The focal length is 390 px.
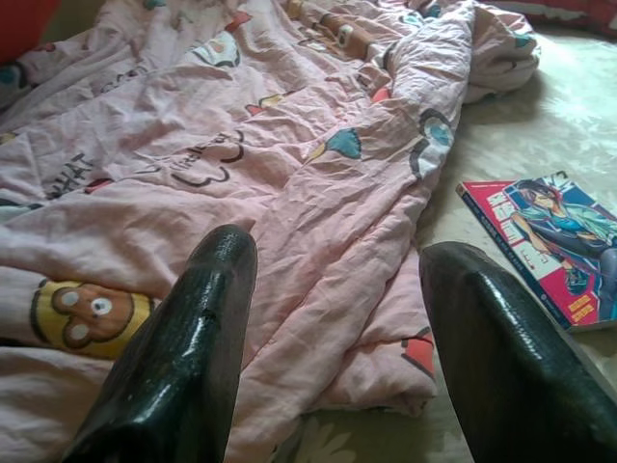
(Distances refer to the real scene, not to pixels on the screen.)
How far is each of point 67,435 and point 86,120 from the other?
1.139ft

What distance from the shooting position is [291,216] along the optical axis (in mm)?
320

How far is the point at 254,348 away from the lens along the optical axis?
9.74 inches

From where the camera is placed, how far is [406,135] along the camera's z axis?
41.1 cm

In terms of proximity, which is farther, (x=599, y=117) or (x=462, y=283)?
(x=599, y=117)

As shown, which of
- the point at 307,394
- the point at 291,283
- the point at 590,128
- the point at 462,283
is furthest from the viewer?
the point at 590,128

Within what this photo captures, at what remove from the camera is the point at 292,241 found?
0.300 meters

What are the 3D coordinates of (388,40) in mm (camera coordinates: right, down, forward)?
(162, -393, 804)

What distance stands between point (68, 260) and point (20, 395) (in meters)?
0.087

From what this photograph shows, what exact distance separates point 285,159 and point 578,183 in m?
0.384

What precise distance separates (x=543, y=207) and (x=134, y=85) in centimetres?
53.0

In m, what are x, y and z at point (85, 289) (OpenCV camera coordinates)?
(-0.150, 0.041, 0.257)

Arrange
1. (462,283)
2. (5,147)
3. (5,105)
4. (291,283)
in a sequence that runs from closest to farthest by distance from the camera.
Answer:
(462,283)
(291,283)
(5,147)
(5,105)

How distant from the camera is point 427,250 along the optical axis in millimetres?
102

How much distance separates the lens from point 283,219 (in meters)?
0.319

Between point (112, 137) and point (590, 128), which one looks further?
point (590, 128)

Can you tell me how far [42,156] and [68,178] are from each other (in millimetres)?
42

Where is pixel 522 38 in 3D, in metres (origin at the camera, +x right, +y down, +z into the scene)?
(0.343, -0.308, 0.620)

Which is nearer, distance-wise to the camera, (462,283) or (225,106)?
(462,283)

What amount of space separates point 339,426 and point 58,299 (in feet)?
0.673

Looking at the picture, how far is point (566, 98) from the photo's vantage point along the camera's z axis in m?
0.693

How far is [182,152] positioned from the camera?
409 millimetres

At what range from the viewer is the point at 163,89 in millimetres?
520
